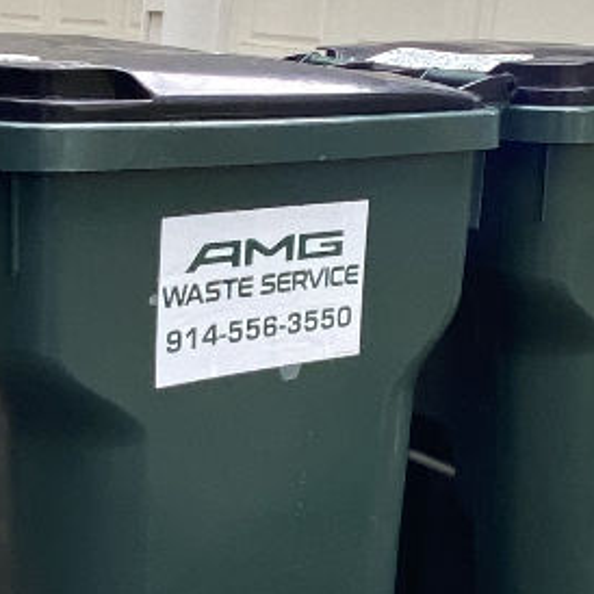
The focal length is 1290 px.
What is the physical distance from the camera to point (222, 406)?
81.3 inches

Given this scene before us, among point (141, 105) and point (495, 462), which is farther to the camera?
point (495, 462)

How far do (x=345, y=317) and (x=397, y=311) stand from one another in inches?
4.9

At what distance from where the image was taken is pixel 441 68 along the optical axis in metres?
2.60

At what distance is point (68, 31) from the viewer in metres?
8.04

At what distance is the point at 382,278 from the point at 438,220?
0.53 ft

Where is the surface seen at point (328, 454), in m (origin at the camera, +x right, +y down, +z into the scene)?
(0.05, 0.27, 2.25)

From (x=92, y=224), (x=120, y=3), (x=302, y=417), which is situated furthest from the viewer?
(x=120, y=3)

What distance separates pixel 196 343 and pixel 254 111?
368 millimetres

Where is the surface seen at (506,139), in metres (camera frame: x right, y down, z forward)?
(0.40, -0.30, 2.55)

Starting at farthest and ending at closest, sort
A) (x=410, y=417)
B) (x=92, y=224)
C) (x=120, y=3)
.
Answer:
(x=120, y=3) > (x=410, y=417) > (x=92, y=224)

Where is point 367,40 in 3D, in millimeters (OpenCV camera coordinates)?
(316, -1175, 6057)

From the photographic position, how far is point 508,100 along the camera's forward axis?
99.0 inches

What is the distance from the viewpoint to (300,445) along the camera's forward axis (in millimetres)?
2198

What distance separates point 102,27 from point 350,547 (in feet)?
19.7

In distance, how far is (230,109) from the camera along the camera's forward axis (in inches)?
77.5

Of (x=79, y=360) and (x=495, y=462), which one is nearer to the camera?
(x=79, y=360)

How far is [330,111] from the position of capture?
212 cm

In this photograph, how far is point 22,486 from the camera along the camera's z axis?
197 cm

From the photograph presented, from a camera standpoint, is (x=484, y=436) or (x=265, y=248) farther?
(x=484, y=436)

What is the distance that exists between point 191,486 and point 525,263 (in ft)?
2.92

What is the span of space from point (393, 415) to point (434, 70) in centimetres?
70

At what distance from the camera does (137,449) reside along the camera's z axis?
1.97m
